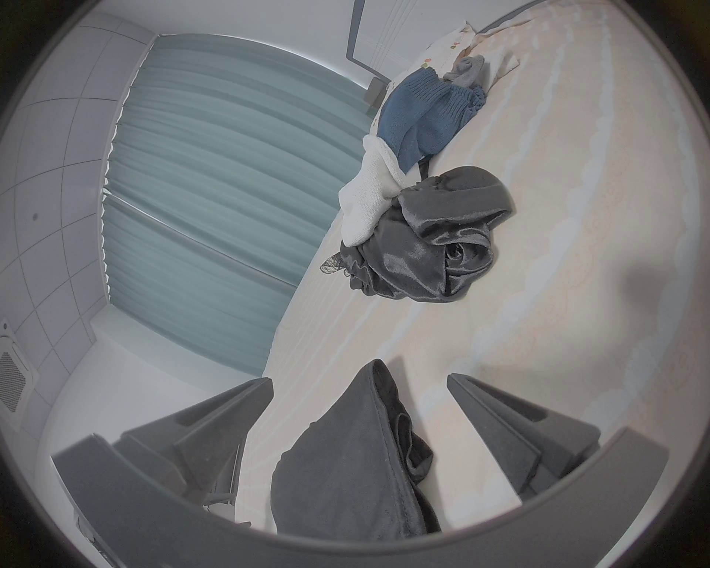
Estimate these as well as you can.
What is the distance between the camera and the surface at (321, 236)? No need to be exact.
=> The depth is 1.6 meters.
At what distance from the camera does the surface at (207, 387) appear? No need to be exact.
=> Depth: 1.8 meters.
Estimate the camera's range to the surface at (289, 253). No need to be exact.
=> Estimated at 1.6 meters.
The surface at (504, 182) closer than 0.056 meters to the lens? Yes or no?
=> no
depth from camera for the surface at (237, 348)
No need to be exact.
=> Somewhere near 2.1 meters.
